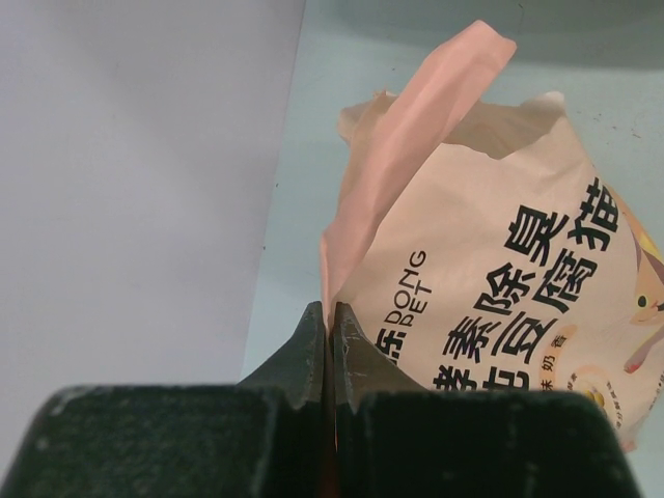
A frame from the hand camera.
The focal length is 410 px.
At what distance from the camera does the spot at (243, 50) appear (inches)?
It's 20 inches away.
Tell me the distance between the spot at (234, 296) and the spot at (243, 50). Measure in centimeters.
Somewhere around 33 centimeters.
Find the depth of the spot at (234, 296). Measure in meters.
About 0.58 meters.
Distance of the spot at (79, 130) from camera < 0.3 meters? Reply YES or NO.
NO
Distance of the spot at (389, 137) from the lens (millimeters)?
Depth: 111 millimeters.
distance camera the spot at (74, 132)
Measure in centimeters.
I'd say 39 centimeters.
